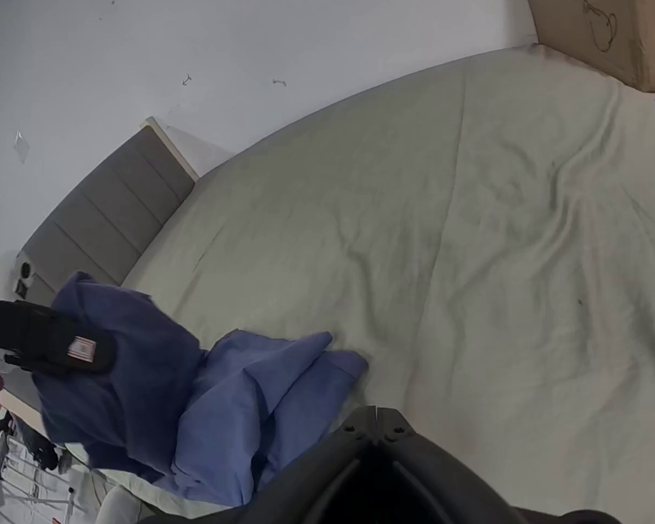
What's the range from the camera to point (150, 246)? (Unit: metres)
0.990 m.
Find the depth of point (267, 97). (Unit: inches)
42.8 in.
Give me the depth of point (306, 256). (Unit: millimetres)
415 mm.
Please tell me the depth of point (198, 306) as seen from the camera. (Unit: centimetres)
48.4 cm.
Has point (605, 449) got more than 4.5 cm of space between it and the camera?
Yes.
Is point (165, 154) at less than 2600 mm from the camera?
Yes.
